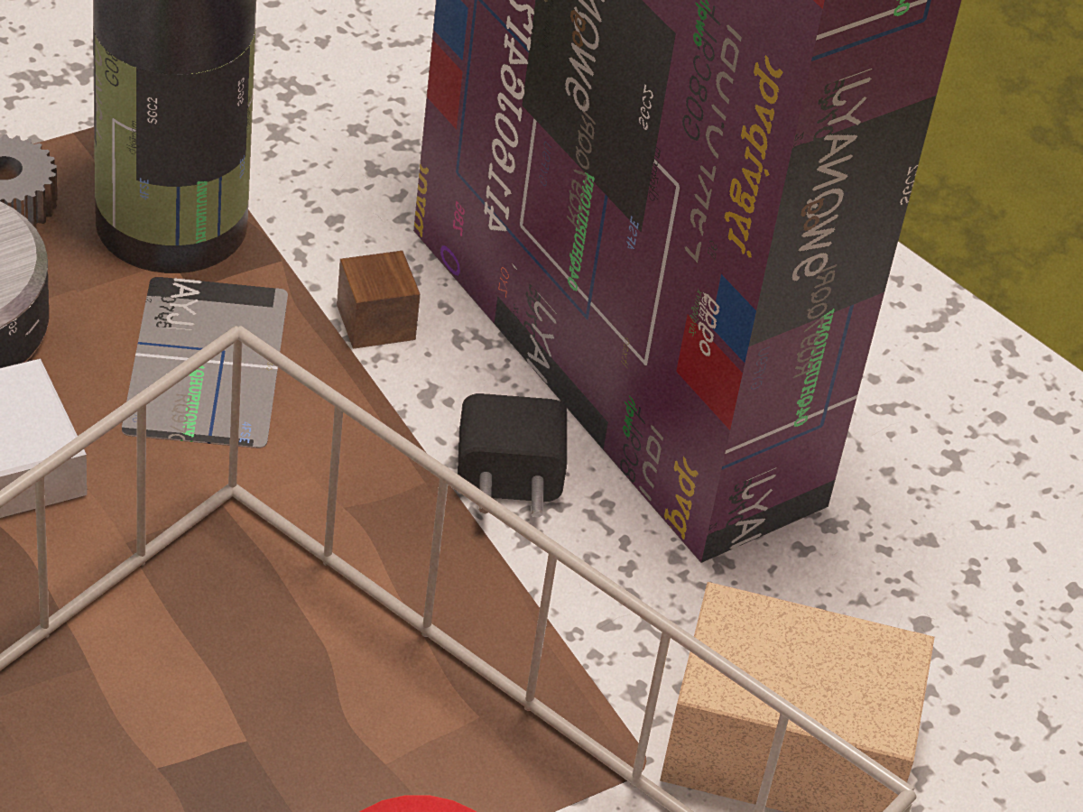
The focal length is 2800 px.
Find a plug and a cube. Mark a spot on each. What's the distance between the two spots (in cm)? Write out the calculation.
Plug: pixel (513, 447), depth ≈ 101.6 cm
Cube: pixel (377, 299), depth ≈ 106.5 cm
Offset across the image ≈ 7.7 cm
Depth offset = 106.5 - 101.6 = 4.9 cm
Total distance = √(offset across the image² + depth offset²) = √(7.7² + 4.9²) = 9.1 cm
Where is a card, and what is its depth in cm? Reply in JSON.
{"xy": [208, 390], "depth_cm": 105.5}
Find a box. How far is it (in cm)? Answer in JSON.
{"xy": [817, 677], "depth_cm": 93.3}
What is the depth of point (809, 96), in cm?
86.7
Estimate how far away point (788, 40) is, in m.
0.861
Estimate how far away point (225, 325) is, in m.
1.081
